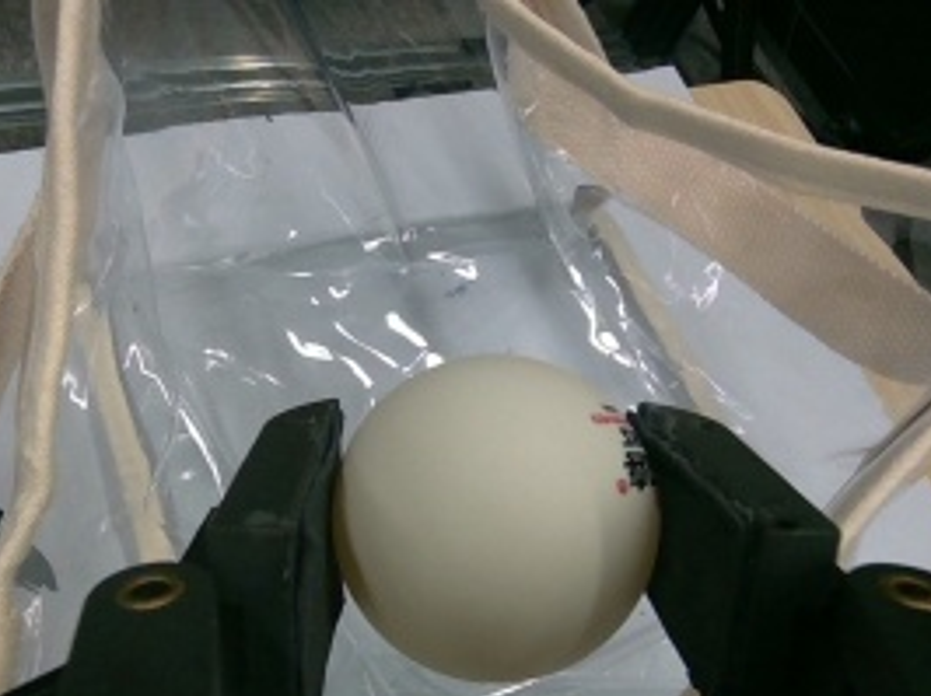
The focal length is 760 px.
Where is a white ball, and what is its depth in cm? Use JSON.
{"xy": [495, 515], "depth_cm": 8.2}
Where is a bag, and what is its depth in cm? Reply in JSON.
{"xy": [288, 243], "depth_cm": 33.4}
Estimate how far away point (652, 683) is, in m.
0.292
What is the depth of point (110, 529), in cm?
27.2
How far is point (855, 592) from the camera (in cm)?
6.7
